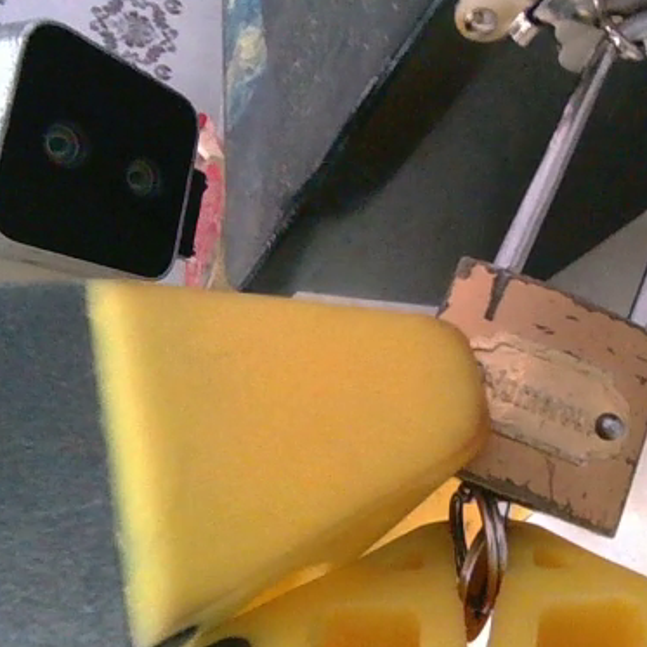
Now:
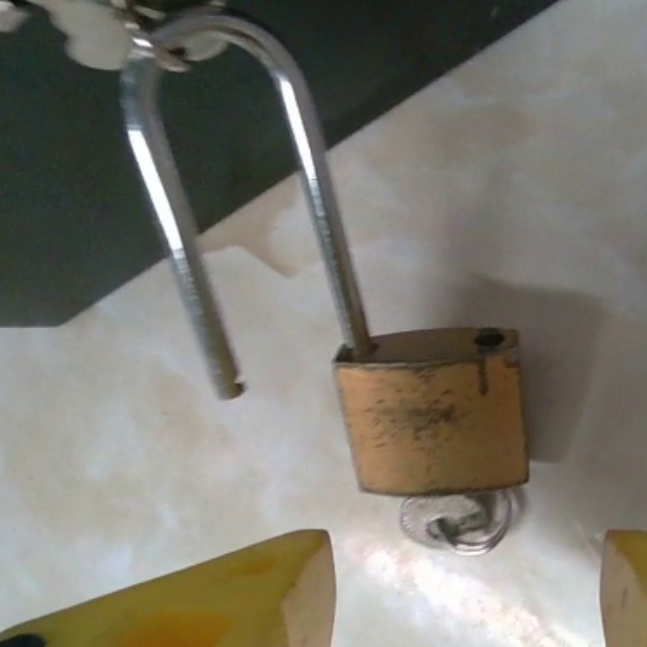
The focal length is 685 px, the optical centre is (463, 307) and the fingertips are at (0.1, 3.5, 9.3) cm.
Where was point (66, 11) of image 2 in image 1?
[564, 24]
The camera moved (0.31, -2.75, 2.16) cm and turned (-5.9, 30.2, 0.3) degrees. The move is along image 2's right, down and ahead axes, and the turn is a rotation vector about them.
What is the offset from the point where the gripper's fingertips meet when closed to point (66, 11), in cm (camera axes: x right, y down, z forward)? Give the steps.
In image 1: (564, 24)
Lens distortion: small
Without the rotation = (564, 24) rotated by (5.9, -30.2, -0.3) degrees = (182, -86)
Disparity in x = 182 - 66 = 116 px
Pixels from centre = 182 - 463 = -281 px
Depth = (focal length * move right - pixels from centre * move ahead) / disparity = (685 * 0.31 - (-281) * 2.16) / 116 = (212.35 - (-606.96)) / 116 = 819.31 / 116 = 7.1 cm
Right of the camera = (x - centre x) * depth / focal length = (66 - 463) * 7.1 / 685 = -4.1 cm
Down from the camera = (y - centre y) * depth / focal length = (11 - 307) * 7.1 / 685 = -3.1 cm
From the fingertips = (right, down, depth) - fingertips = (-4.1, -3.1, 7.1) - (0.1, 3.5, 9.3) = (-4.2, -6.6, -2.2) cm
Between the fingers? no
